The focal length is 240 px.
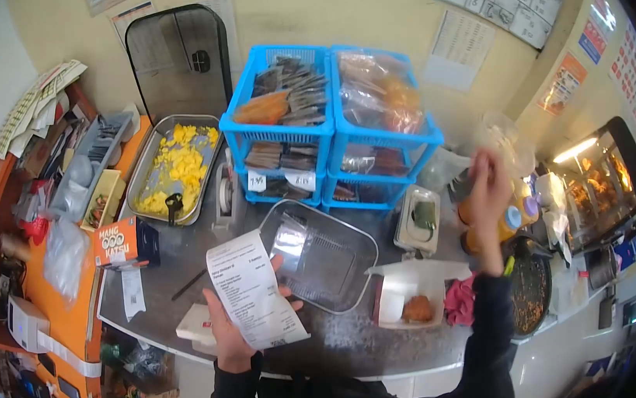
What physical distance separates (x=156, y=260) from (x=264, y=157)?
0.421m

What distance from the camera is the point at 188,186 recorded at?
2.130 feet

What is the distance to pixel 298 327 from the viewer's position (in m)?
0.284

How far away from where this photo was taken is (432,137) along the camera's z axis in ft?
1.290

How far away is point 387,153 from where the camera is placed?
553 millimetres

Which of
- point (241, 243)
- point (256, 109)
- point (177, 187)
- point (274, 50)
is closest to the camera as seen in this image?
point (241, 243)

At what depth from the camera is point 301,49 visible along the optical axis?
1.696 feet

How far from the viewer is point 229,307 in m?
0.264

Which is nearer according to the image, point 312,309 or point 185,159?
point 312,309

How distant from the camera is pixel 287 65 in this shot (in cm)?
49.5

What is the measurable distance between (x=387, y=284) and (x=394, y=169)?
270mm

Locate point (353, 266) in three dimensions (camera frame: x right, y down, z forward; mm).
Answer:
(93, 173, 602)

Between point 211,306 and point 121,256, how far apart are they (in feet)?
1.326

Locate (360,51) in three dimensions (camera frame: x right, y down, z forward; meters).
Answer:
(0.103, -0.335, 0.469)

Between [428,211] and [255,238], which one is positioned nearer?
[255,238]

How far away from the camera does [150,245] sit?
52.4 centimetres

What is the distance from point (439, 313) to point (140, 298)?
0.816 metres

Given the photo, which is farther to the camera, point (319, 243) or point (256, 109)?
point (319, 243)

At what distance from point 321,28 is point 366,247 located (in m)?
0.654

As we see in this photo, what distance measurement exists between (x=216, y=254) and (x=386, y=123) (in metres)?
0.364

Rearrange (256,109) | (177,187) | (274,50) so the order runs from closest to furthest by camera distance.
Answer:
(256,109) → (274,50) → (177,187)

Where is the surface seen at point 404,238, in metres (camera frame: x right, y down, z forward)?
(0.205, 0.093, 0.540)

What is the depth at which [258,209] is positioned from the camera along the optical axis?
656 mm
